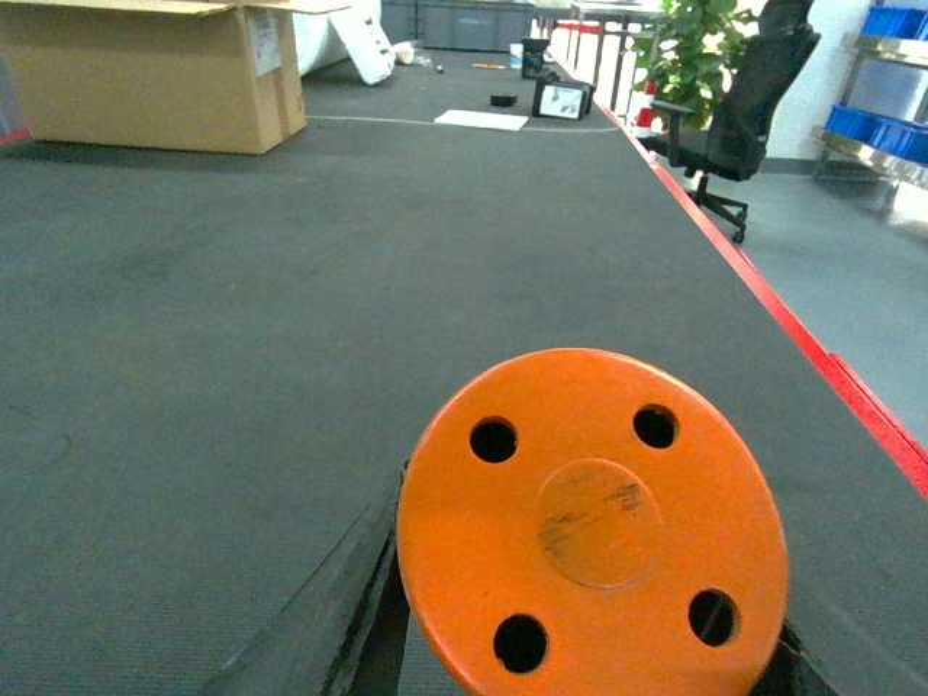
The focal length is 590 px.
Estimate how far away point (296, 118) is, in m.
1.254
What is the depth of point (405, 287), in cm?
68.4
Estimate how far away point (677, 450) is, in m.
0.071
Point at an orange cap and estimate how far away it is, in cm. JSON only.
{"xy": [593, 527], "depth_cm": 6.9}
